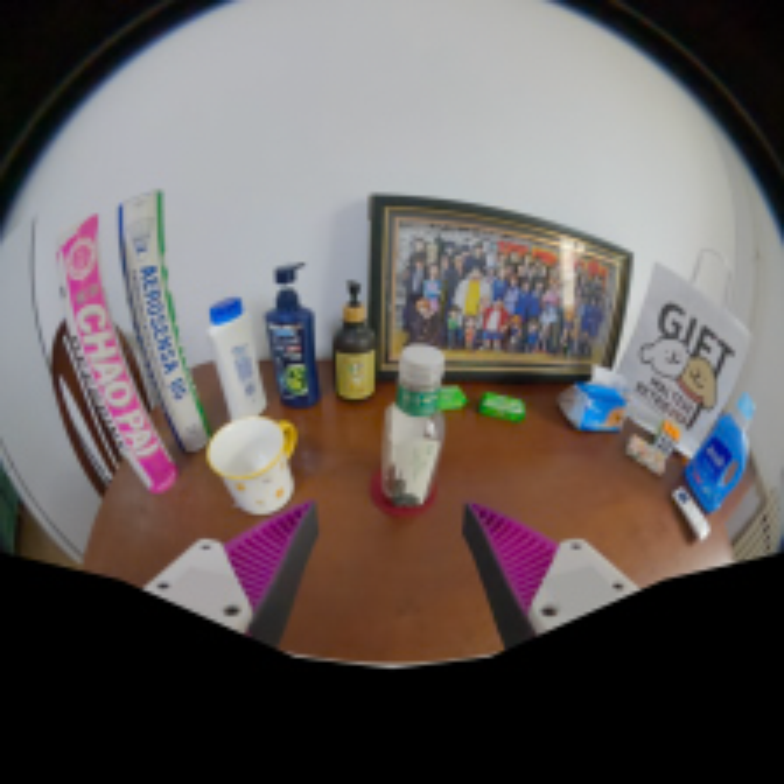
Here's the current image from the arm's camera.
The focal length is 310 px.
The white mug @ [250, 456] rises nine centimetres from the table.
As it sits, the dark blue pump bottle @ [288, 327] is nineteen centimetres tall.
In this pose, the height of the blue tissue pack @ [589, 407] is eight centimetres.
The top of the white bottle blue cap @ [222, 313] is twenty centimetres above the table.
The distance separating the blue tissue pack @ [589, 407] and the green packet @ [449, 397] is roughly twenty-seven centimetres.
